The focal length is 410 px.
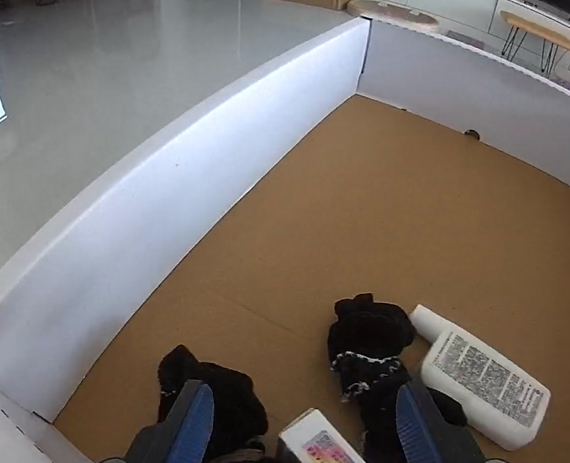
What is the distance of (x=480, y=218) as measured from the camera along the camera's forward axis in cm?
31.1

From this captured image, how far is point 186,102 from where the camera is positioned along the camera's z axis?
5.328ft

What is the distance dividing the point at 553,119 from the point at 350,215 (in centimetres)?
25.0

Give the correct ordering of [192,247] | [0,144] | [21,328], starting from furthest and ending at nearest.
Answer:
[0,144]
[192,247]
[21,328]

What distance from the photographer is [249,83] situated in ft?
0.866

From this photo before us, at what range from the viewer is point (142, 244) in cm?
22.3

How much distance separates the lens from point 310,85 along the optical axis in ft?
1.094

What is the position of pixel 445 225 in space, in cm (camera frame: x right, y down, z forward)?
(12.5, -0.7, 30.2)

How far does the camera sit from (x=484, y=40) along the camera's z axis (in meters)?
2.333

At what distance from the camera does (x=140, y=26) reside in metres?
2.338

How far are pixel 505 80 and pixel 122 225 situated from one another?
1.207 ft

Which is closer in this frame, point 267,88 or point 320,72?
point 267,88

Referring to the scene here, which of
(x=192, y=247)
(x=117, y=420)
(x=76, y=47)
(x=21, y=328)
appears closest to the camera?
(x=21, y=328)

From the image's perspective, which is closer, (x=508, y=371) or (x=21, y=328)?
(x=21, y=328)

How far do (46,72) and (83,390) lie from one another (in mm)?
2371

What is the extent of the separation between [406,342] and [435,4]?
2885mm

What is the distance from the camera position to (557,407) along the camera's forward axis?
0.199 m

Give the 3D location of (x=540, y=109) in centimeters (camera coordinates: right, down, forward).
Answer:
(25.4, -13.2, 34.2)

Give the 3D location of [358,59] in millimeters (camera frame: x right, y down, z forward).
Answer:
(73, -181, 394)

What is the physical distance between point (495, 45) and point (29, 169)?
2.767 metres

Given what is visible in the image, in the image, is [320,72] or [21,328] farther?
[320,72]

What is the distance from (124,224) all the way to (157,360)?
0.256ft

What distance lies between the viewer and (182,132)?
0.735 feet
